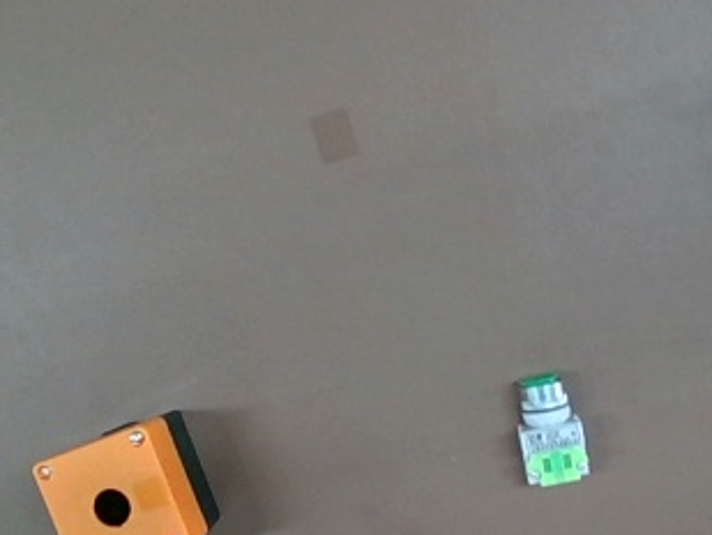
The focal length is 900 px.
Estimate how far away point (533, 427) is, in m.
0.526
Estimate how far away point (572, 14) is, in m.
0.528
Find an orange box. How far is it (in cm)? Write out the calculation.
Pixel: (127, 499)
Endpoints: (56, 528), (202, 471)
Apparent size = √((202 - 56)² + (528 - 471)²) = 157 px
Physical size ≈ 8.8 cm
Depth = focal length · physical size / apparent size = 900 · 8.8 / 157 = 50.4 cm
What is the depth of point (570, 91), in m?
0.532
